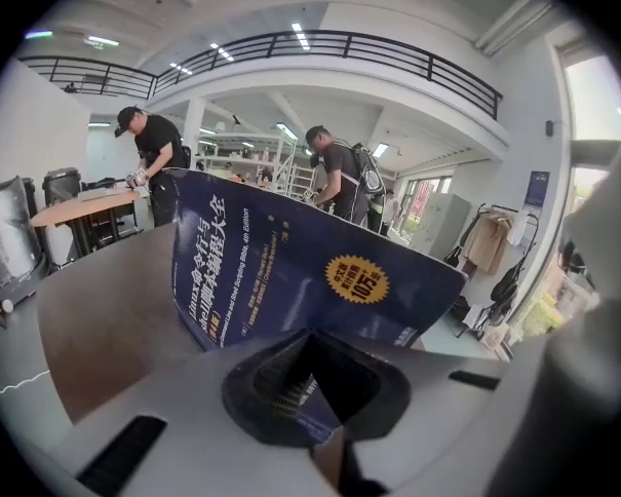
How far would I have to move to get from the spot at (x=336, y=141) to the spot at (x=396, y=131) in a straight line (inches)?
Around 104.3 inches

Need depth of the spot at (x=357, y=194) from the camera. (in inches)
Around 46.2 inches

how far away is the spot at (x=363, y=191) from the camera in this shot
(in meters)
Around 1.177 meters

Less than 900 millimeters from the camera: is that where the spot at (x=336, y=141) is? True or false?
False

